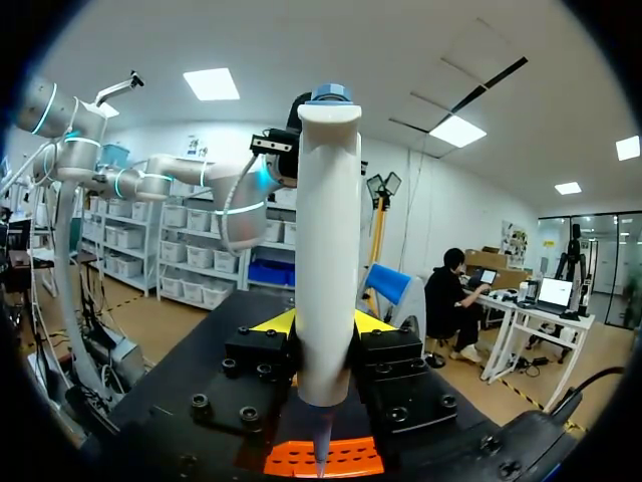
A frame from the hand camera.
Query: how far is the point at [337, 362] from the point at [240, 102] in real life
Result: 9.7 feet
Query: Could you figure out which of the point at [216, 73] and the point at [240, 102] is farther away?
Result: the point at [240, 102]
Query: Report the depth difference of the point at [218, 155] with respect to the point at [180, 253].
Result: 1.7 feet
Query: what depth is the point at [433, 279] at
Result: 5.8 feet
Query: How far do you reckon the point at [218, 155] is from the point at [217, 127]?
Result: 1.6 feet
Query: Report the point-to-point distance between the point at [180, 253] and the point at [216, 73].
Result: 6.8 feet
Query: Hey, which is nearer the camera, the point at [217, 127] or the point at [337, 362]?
Result: the point at [337, 362]
